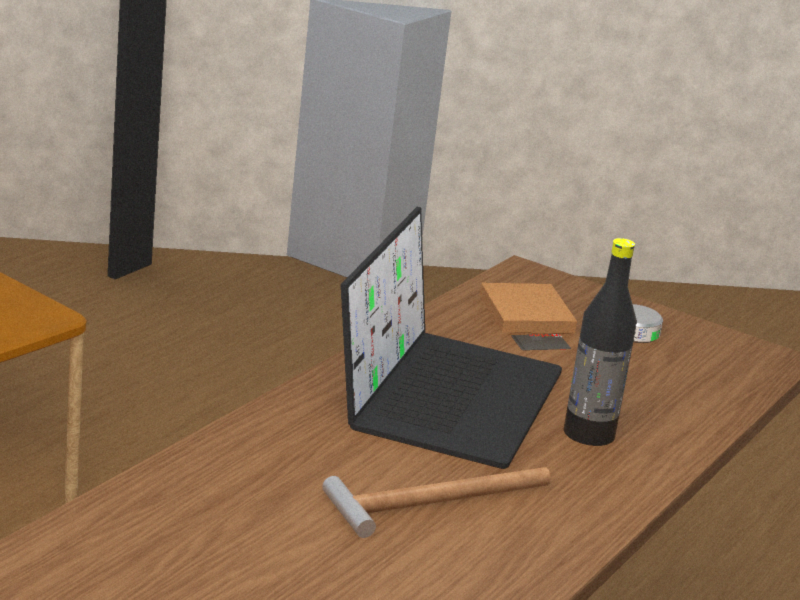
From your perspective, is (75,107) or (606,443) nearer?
(606,443)

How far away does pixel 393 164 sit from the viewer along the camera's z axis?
15.683 ft

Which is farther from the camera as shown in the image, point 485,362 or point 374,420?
point 485,362

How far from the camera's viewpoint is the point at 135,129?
4.617m

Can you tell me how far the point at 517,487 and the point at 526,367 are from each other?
368mm

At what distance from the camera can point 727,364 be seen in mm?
2663

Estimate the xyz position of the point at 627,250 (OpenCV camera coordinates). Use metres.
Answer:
(0.313, -0.068, 2.260)

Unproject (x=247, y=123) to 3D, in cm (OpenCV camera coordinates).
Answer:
(-45.2, -52.3, 487.2)

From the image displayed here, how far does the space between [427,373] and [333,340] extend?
208.7 cm

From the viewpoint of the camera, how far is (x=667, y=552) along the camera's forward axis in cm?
374.3

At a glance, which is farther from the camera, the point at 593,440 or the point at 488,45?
the point at 488,45

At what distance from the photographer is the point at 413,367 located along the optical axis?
2.494 metres

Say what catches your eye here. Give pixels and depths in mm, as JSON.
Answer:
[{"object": "bottle", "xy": [603, 355], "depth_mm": 2301}, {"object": "hammer", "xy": [424, 494], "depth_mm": 2142}]

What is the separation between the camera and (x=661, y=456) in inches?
92.64

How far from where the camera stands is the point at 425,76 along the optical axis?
4778 millimetres

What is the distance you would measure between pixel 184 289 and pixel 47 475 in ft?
3.649

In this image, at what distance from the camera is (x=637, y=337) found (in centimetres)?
269.1

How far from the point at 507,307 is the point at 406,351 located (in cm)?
25.9
